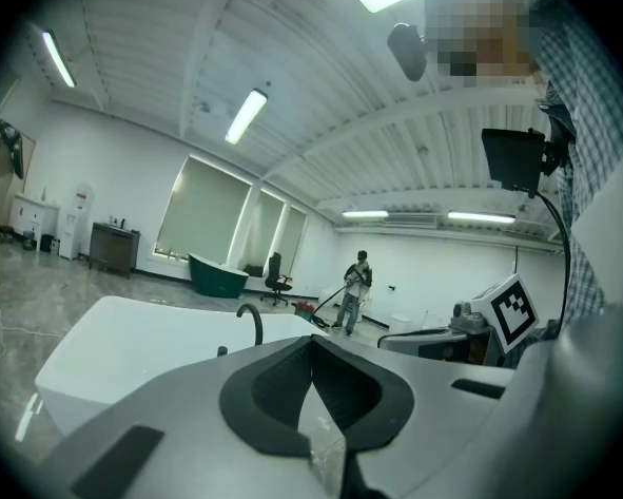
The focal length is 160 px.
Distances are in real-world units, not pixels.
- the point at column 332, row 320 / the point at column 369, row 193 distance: 305 centimetres
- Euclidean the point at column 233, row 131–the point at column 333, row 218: 396 centimetres
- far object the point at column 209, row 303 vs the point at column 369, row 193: the point at column 369, row 193
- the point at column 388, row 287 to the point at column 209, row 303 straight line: 425 centimetres
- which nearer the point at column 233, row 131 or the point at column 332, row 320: the point at column 233, row 131
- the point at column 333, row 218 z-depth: 530 centimetres
